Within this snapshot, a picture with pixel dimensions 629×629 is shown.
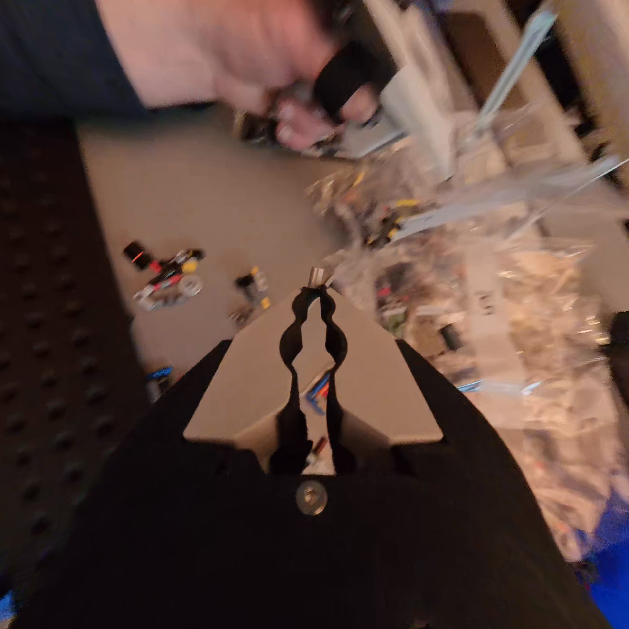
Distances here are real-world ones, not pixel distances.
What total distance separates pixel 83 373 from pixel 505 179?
0.35 m

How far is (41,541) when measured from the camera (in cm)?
16.6

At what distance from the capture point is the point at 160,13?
162 millimetres

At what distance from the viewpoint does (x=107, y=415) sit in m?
0.19

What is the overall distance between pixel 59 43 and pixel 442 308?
1.133ft

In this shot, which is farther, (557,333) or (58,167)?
(557,333)

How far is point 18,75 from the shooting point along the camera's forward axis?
6.99 inches

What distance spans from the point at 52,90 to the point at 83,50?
0.04m

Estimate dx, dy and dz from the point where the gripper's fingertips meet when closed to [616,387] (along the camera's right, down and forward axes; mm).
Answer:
(392, 110, 191)

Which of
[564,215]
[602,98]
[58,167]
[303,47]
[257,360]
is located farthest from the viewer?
[564,215]

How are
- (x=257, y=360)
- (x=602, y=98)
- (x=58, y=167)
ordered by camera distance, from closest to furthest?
(x=257, y=360) < (x=602, y=98) < (x=58, y=167)

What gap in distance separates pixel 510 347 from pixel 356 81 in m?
0.26

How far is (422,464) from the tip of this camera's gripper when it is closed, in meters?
0.11

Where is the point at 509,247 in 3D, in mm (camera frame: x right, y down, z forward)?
(209, -71, 283)

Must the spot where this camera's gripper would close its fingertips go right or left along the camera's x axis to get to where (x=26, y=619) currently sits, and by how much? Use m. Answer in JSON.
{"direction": "left", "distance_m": 0.044}

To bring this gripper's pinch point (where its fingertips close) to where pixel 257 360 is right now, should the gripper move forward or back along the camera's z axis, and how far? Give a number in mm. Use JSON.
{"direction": "back", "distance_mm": 67}

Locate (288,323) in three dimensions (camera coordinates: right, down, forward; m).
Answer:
(-0.010, 0.004, 0.103)

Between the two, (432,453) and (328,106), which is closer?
(432,453)

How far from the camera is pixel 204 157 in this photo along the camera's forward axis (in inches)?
10.68

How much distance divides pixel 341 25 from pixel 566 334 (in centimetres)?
34.9

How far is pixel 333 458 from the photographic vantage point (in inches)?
9.41

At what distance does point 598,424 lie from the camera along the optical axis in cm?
27.6

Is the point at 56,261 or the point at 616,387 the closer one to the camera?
the point at 56,261

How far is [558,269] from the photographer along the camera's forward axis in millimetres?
281

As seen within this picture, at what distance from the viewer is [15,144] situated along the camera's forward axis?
210 millimetres

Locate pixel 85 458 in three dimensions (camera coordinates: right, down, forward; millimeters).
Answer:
(-155, 98, 179)

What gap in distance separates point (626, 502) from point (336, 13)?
47.9 centimetres
